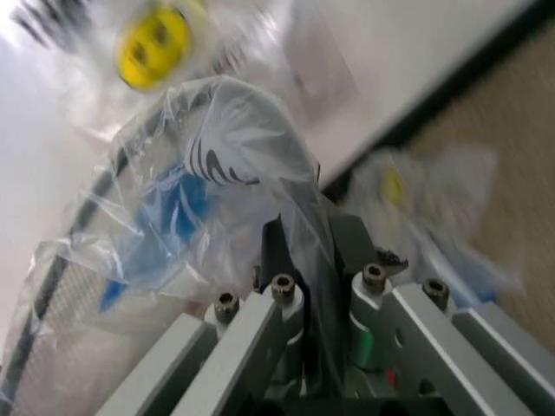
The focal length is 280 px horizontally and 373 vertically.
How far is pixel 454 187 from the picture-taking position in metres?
0.40

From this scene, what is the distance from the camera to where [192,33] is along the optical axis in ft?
1.07

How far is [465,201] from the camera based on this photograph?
1.268ft

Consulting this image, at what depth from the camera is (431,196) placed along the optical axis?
16.26 inches

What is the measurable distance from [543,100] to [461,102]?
100 mm

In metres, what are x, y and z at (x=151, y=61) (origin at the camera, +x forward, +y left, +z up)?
(0.348, 0.155, 0.139)

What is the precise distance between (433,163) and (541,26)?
0.22 metres

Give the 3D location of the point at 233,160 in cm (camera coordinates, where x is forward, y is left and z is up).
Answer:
(13.0, 2.0, 1.7)

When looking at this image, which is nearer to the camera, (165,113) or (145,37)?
(165,113)

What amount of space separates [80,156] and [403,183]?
1.622 feet

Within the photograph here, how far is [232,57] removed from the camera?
0.33 metres

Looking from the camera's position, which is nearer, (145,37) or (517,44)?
(145,37)

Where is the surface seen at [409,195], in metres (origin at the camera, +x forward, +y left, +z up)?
(0.399, -0.191, 0.016)

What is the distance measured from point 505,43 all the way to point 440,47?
102 mm

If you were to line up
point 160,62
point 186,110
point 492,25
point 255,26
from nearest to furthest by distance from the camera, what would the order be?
1. point 186,110
2. point 255,26
3. point 160,62
4. point 492,25

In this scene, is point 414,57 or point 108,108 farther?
point 414,57

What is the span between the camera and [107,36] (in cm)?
33.3

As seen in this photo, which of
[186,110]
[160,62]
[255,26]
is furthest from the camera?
[160,62]

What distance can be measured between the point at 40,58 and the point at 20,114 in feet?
0.33

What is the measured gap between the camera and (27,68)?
34.2 centimetres

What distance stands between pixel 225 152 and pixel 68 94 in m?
0.35

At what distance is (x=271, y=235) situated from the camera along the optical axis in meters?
0.12

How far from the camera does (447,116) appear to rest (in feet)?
1.54
